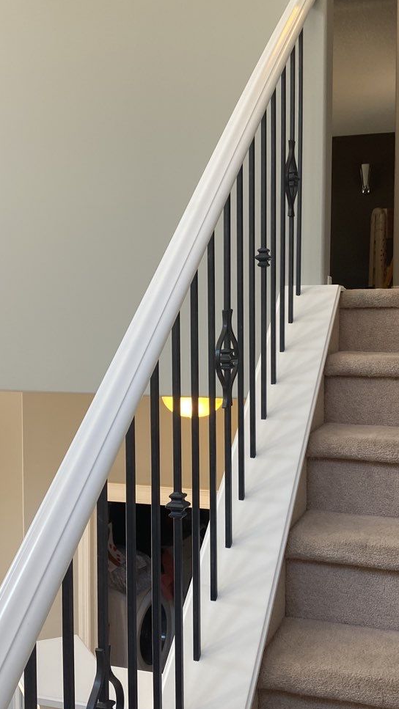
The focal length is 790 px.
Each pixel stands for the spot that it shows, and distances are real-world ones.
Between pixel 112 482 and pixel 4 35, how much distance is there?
8.96ft

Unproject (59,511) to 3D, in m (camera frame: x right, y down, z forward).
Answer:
(-0.18, 0.20, 1.01)

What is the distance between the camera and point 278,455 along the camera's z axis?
6.29 ft

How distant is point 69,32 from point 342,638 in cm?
248

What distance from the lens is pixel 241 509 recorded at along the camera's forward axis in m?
1.83

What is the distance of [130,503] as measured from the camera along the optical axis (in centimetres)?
124

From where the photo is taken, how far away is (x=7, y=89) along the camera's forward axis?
3.20 metres

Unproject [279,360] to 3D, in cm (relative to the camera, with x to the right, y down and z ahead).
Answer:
(23, 2, 225)

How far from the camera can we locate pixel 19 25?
3.20m

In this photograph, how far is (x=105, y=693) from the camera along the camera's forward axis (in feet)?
3.49

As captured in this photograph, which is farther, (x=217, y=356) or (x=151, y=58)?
(x=151, y=58)

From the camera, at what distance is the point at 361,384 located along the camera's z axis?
7.34 ft

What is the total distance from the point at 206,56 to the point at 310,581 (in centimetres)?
196

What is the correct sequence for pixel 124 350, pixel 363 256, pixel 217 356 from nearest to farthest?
pixel 124 350, pixel 217 356, pixel 363 256

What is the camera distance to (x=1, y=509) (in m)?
5.47

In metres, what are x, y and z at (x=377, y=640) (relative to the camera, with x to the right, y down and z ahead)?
(0.37, 0.59, 1.61)

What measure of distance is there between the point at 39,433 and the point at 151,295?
3.93 m

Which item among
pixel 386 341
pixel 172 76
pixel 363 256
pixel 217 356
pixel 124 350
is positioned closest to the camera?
pixel 124 350

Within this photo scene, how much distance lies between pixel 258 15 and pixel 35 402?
305 cm

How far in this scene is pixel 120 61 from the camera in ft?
9.88

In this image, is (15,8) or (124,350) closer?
(124,350)

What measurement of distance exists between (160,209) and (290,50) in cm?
87

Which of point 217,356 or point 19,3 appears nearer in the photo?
point 217,356
